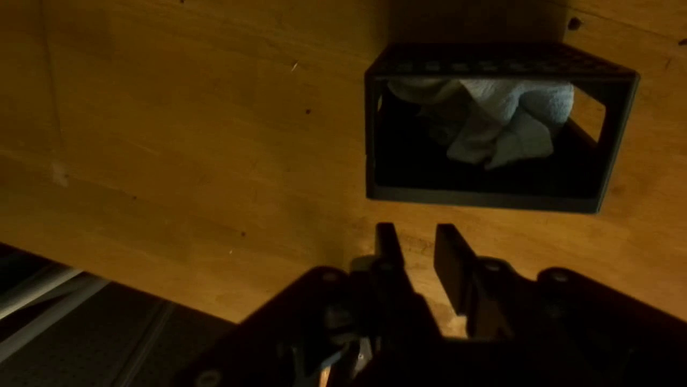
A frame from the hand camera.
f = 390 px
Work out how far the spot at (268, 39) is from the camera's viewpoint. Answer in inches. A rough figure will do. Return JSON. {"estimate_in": 14}
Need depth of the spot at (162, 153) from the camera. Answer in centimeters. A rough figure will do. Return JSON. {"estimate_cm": 43}
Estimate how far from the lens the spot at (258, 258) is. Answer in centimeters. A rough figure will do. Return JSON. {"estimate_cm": 47}
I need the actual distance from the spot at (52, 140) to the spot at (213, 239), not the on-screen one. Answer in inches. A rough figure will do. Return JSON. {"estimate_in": 8}
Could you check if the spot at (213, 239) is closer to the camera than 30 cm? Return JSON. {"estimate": false}
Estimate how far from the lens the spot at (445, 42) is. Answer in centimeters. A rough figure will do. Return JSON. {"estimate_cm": 32}
